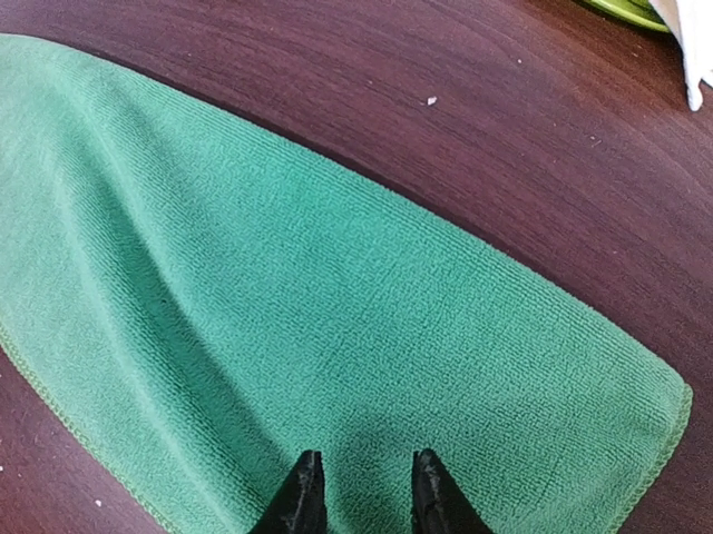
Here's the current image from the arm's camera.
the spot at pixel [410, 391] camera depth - 108 mm.
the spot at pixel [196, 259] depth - 122 mm.
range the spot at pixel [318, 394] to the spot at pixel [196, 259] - 61 mm.
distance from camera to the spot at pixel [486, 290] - 116 mm.
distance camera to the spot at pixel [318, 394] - 109 mm.
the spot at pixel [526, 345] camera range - 110 mm.
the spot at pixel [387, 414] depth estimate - 106 mm.
